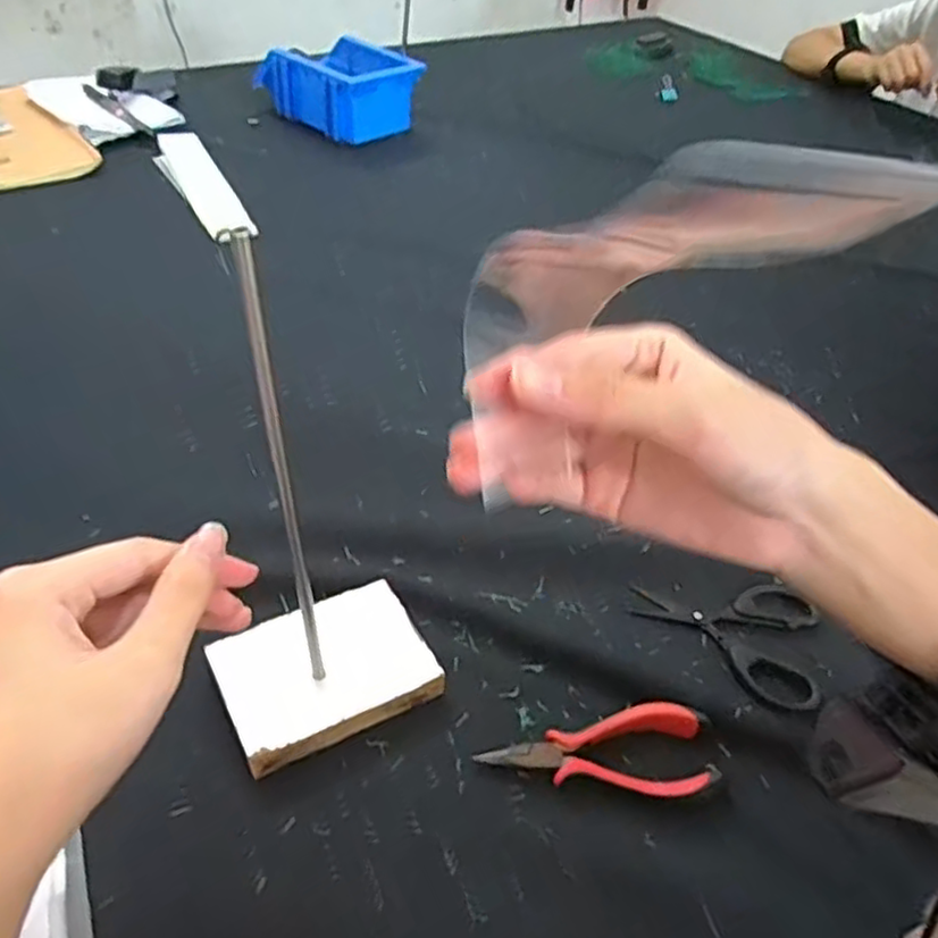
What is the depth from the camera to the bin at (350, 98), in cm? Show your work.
Opposite edges: (255, 72), (411, 123)
True span across the line of sight ~ 20.4 cm
Span in pixels = sqrt((411 - 255)**2 + (123 - 72)**2) = 164 px
Focal length ~ 740 px
Depth = focal length * true span / span in pixels = 740 * 20.4 / 164 = 92.0 cm
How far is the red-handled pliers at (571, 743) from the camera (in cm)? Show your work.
Opposite edges: (486, 764), (712, 766)
True span across the line of sight ~ 11.2 cm
Span in pixels = sqrt((712 - 486)**2 + (766 - 764)**2) = 226 px
Depth = focal length * true span / span in pixels = 740 * 11.2 / 226 = 36.7 cm
